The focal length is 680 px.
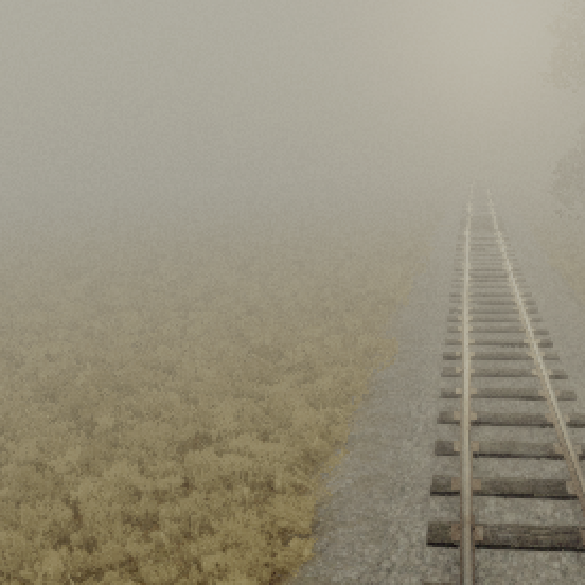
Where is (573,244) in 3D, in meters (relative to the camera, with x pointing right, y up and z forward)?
(13.31, 2.18, 30.75)

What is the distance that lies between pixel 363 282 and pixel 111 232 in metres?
23.7

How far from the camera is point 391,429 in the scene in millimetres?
11409

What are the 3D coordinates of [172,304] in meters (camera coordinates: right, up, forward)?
(-3.55, -0.49, 21.91)

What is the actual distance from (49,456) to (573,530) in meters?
8.45

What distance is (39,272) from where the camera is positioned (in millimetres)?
29467

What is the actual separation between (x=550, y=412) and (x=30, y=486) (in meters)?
8.47

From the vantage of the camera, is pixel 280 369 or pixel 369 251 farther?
pixel 369 251

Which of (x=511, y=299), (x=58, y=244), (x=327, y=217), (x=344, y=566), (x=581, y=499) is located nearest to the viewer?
(x=344, y=566)

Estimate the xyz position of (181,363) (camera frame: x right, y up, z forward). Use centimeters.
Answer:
(-252, -177, 1652)

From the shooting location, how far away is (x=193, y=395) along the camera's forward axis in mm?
14972

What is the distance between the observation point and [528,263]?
25.9 metres

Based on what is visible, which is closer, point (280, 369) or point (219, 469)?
point (219, 469)

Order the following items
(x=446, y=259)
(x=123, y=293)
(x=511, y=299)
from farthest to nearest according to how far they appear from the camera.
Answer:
(x=446, y=259)
(x=123, y=293)
(x=511, y=299)

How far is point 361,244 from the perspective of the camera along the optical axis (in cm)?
3353

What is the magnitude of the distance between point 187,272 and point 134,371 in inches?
539

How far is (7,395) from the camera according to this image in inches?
599

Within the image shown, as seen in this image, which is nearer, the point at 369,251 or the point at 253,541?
the point at 253,541

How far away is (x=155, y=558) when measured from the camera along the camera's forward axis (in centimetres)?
916

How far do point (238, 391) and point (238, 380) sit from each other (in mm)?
1192
